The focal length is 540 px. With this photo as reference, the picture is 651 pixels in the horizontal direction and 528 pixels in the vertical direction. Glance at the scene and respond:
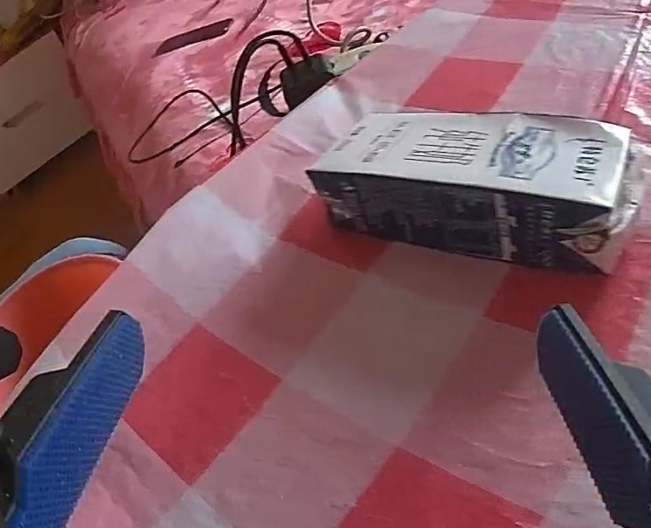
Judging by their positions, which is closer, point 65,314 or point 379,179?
point 379,179

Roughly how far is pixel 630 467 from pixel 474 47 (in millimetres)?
308

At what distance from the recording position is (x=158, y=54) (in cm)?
83.6

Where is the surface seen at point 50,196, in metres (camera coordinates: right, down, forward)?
(-0.957, -0.200, 1.690)

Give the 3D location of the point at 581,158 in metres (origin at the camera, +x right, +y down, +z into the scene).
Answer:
(0.096, -0.037, 0.183)

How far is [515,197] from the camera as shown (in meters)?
0.180

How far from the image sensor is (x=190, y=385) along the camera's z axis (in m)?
0.221

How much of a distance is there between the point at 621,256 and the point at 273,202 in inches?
6.74

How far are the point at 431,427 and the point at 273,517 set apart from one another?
62 millimetres

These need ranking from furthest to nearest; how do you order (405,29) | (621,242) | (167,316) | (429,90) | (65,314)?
(65,314), (405,29), (429,90), (167,316), (621,242)

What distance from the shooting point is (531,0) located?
34.0 centimetres

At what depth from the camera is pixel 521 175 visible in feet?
0.604

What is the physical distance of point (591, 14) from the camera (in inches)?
11.86

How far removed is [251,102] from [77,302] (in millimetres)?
274

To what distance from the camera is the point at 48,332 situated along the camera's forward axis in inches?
18.27

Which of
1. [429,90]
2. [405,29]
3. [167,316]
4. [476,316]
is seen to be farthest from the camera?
[405,29]

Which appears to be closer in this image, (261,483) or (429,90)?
(261,483)

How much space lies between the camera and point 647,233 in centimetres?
18.7

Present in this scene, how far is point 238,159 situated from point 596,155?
0.190 meters

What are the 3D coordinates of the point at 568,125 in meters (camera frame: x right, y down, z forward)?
(0.100, -0.055, 0.201)

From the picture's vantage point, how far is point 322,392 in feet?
0.653

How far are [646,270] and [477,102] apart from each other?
14.6 cm

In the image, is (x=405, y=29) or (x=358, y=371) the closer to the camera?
(x=358, y=371)
